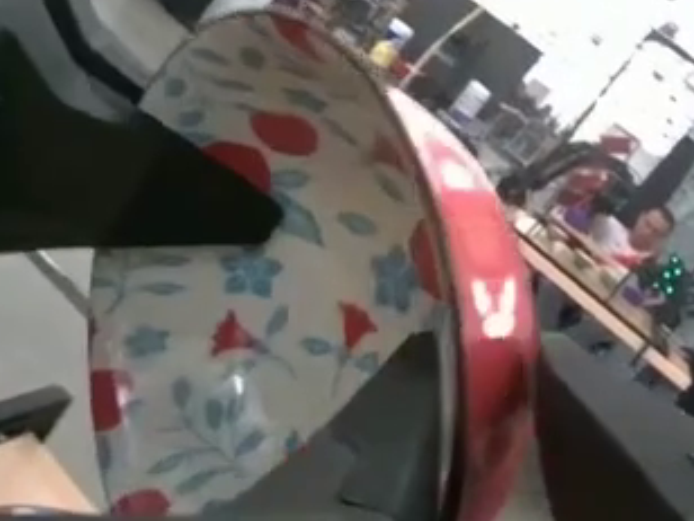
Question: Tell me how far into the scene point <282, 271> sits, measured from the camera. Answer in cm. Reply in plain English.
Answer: In this image, the depth of point <282, 271> is roughly 18 cm.

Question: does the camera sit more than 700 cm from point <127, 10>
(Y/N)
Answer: N.

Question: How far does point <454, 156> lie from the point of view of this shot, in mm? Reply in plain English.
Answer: Seen from the camera, point <454, 156> lies at a depth of 107 mm.

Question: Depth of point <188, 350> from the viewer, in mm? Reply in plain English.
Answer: Point <188, 350> has a depth from the camera of 183 mm.

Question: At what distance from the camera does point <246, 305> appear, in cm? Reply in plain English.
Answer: Looking through the camera, point <246, 305> is about 18 cm away.

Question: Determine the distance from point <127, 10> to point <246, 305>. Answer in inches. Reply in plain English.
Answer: The real-world distance between point <127, 10> and point <246, 305> is approximately 212 in.

